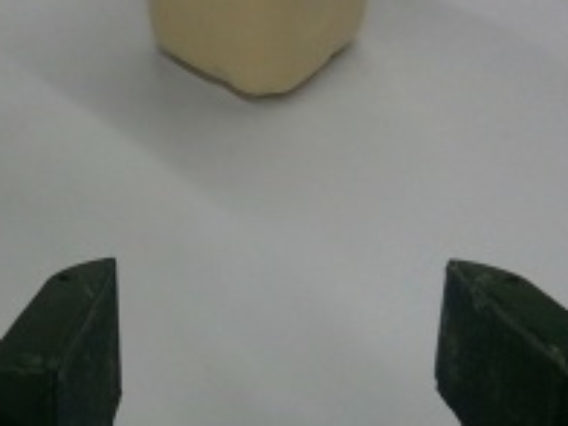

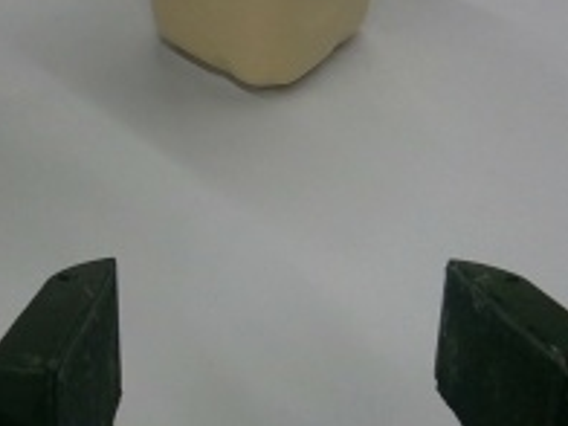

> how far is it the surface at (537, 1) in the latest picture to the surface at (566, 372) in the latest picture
0.314 m.
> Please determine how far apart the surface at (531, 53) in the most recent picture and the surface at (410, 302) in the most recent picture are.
0.158 m.
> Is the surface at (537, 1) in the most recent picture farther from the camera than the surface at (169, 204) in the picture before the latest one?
Yes.
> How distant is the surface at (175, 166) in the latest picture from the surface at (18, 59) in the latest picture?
0.104 m.
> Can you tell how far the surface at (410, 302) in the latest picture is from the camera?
0.224 m.
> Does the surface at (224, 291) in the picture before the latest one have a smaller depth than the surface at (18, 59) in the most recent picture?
Yes.
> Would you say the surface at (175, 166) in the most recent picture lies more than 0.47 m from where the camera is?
No.
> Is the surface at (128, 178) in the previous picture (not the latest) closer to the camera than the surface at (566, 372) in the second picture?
No.
